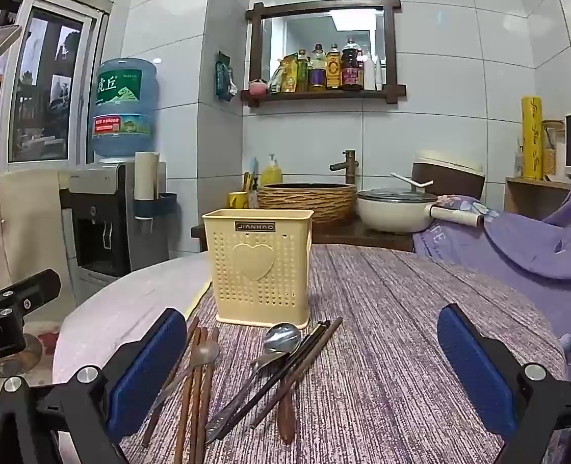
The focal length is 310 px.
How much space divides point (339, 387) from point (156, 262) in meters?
1.08

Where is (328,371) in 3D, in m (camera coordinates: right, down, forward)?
(0.044, 0.151, 0.313)

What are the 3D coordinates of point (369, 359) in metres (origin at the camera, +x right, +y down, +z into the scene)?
(0.094, 0.147, 0.331)

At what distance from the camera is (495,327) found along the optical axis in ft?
1.16

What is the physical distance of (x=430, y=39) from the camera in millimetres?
1135

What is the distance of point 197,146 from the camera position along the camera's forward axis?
3.750 ft

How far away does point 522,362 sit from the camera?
0.26 metres

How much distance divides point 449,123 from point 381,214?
0.66 metres

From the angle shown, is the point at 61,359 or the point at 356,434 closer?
the point at 356,434

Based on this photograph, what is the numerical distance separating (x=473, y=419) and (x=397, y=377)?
99mm

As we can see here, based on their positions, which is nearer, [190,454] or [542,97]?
[190,454]

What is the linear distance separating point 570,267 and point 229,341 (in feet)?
2.45

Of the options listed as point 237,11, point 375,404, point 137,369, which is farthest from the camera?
point 237,11

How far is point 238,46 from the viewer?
1.33 m

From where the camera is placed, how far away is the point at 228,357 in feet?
1.12

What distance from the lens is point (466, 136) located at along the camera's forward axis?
1.19 metres

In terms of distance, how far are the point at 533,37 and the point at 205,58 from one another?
1533 mm

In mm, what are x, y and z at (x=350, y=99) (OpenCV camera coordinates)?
(288, -602, 1311)

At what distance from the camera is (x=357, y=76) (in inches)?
46.25

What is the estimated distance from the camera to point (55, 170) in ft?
3.21

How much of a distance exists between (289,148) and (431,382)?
1.30 metres

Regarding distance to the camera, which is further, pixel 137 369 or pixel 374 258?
pixel 374 258

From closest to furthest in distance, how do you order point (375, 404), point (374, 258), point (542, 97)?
point (375, 404) → point (374, 258) → point (542, 97)
